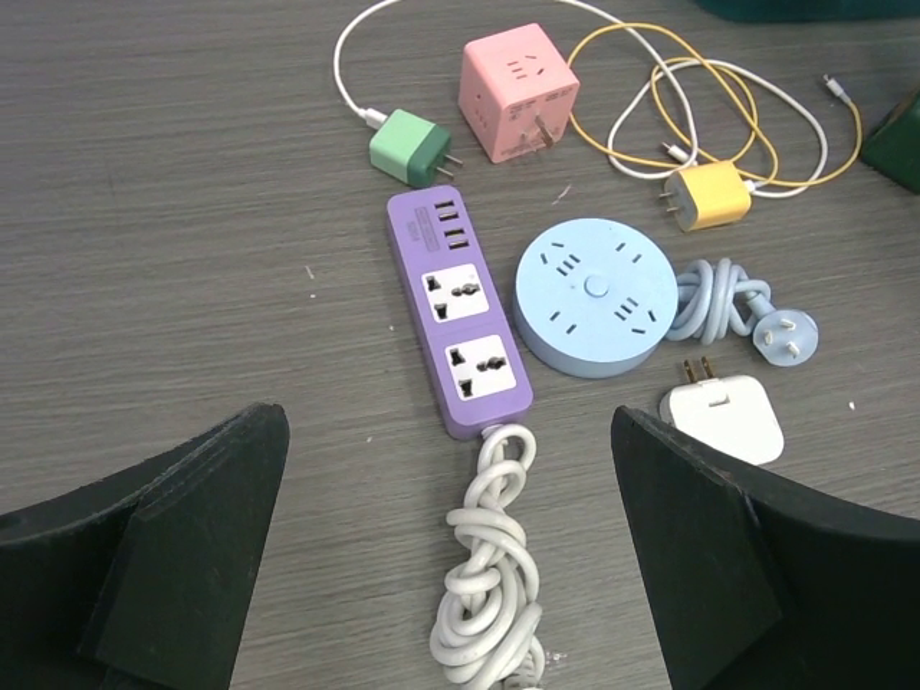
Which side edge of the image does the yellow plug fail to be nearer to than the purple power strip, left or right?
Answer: Left
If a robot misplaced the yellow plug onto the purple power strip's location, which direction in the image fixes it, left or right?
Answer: Right
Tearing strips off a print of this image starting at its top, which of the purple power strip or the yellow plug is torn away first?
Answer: The yellow plug
